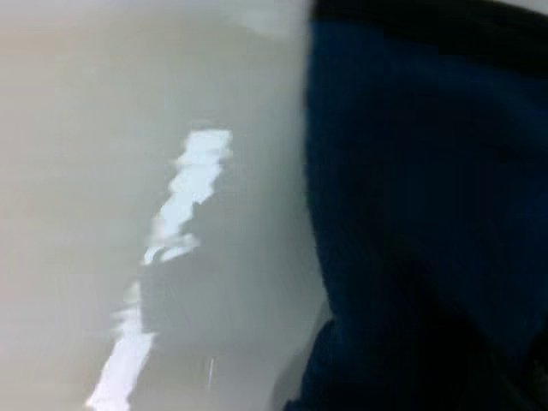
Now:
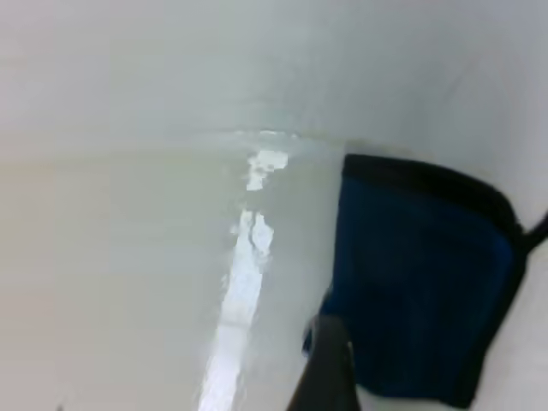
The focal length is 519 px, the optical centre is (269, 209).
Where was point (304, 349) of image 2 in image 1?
out of view
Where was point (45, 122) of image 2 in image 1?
out of view
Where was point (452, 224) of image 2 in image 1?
out of view
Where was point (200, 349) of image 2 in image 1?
out of view
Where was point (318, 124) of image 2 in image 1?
out of view
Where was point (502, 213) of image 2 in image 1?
out of view
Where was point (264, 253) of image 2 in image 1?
out of view
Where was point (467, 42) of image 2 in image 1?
out of view
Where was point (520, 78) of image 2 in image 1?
out of view
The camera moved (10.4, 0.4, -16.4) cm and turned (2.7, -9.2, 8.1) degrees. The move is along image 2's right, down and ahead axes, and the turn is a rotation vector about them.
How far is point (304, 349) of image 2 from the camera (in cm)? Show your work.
Match in image 1: out of view, so can't triangulate
Depth: about 29.8 cm
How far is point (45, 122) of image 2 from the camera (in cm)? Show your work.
Match in image 1: out of view, so can't triangulate
Depth: about 27.0 cm
